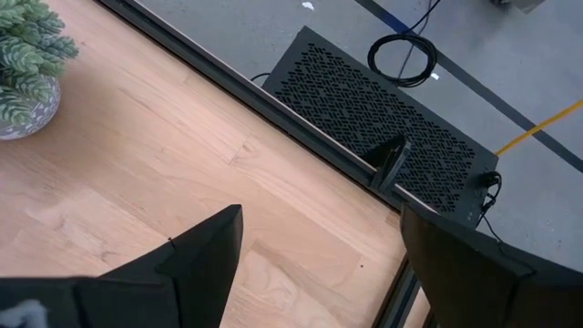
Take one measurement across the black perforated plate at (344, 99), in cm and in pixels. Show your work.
Actual size ~ 59.0 cm
Edges: (282, 56), (484, 195)
Size in pixels = sqrt((484 - 282)**2 + (195 - 56)**2) = 245 px
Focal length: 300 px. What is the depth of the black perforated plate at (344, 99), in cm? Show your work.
Depth = focal length * actual size / size in pixels = 300 * 59.0 / 245 = 72.2 cm
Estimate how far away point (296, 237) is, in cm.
32.8
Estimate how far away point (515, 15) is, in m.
1.67
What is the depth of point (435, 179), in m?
0.70
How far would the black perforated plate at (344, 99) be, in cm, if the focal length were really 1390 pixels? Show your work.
Depth = focal length * actual size / size in pixels = 1390 * 59.0 / 245 = 334.7 cm
